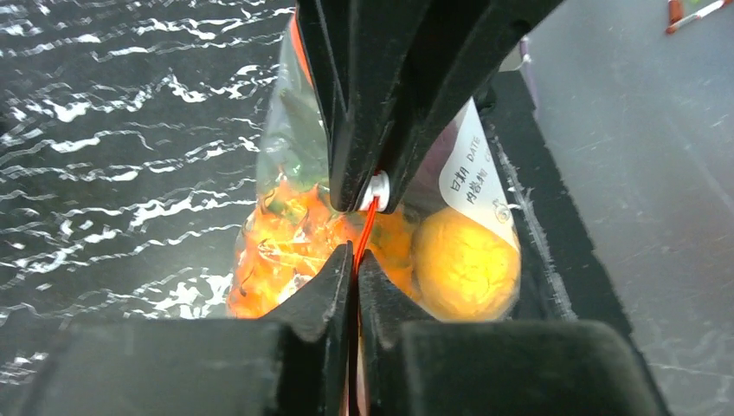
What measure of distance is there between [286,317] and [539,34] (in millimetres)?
561

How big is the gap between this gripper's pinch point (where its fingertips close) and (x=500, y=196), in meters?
0.088

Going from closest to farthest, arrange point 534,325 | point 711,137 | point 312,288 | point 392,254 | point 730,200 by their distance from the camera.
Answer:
1. point 534,325
2. point 312,288
3. point 392,254
4. point 730,200
5. point 711,137

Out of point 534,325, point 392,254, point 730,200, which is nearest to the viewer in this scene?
point 534,325

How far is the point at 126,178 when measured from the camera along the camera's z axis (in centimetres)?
41.3

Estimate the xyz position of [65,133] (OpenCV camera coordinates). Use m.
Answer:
(-0.351, -0.092, 0.440)

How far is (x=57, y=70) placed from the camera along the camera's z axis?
1.579ft

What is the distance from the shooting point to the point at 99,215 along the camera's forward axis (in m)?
0.395

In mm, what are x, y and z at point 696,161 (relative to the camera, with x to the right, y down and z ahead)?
(379, -56, 417)

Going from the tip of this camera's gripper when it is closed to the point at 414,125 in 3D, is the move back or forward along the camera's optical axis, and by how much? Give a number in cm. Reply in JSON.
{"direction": "back", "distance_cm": 3.0}

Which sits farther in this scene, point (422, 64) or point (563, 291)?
point (563, 291)

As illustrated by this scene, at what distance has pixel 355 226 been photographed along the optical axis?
0.158 m

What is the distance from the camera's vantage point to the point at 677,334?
1.115 ft

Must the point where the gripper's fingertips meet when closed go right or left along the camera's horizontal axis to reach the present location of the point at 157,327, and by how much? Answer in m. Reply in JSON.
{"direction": "left", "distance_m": 0.017}

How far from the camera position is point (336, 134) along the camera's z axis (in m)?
0.132

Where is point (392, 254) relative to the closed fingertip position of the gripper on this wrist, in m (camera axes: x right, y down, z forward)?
(0.017, 0.001, 0.028)

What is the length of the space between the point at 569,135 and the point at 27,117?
65.0cm

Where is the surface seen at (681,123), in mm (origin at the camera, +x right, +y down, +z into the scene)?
(382, -105, 439)

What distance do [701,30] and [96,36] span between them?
2.710 ft

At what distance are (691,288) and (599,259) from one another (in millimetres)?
87

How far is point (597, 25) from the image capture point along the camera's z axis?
1.672ft

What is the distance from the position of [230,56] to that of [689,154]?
566 mm

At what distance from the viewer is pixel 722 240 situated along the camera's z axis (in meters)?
0.377

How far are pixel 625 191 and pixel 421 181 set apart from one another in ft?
1.126

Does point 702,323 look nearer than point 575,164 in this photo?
Yes

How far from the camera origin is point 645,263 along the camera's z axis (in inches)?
14.48
